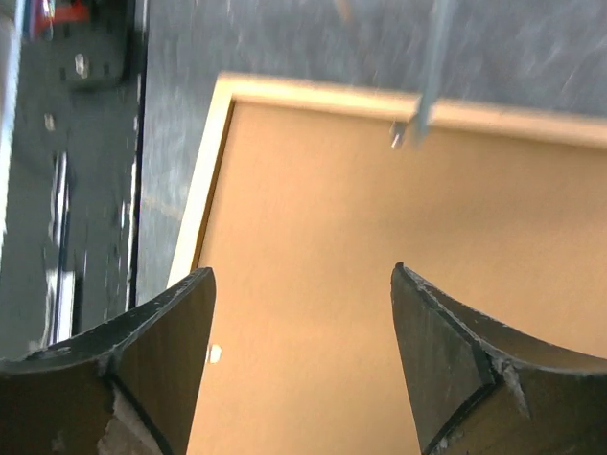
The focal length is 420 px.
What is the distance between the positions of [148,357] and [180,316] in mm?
22

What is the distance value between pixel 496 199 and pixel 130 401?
0.840ft

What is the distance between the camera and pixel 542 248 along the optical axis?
26.2 centimetres

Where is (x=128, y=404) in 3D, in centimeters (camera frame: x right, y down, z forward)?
(-3.2, 3.3, 7.6)

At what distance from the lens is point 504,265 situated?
265 mm

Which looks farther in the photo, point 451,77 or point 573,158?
point 451,77

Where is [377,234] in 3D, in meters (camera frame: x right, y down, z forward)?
(0.050, 0.005, 0.281)

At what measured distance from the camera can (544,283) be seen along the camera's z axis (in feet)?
0.850

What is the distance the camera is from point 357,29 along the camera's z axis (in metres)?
0.316

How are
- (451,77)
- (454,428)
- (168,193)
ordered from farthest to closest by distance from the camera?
(168,193)
(451,77)
(454,428)

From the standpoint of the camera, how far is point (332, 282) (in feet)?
0.925

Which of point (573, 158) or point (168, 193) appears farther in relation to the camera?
point (168, 193)

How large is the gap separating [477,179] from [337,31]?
155 mm

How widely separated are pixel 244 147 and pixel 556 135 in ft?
0.701

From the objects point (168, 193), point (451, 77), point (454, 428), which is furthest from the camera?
point (168, 193)

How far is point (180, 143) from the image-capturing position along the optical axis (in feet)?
1.075

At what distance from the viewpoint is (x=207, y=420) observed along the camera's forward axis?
11.34 inches

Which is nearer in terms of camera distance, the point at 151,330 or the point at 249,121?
the point at 151,330

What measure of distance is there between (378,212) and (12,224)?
0.966 feet

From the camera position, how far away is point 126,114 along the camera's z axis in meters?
0.337

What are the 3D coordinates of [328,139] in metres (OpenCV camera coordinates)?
(0.018, -0.063, 0.297)

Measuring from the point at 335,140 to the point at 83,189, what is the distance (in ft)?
0.674

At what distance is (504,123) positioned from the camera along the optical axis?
276 mm
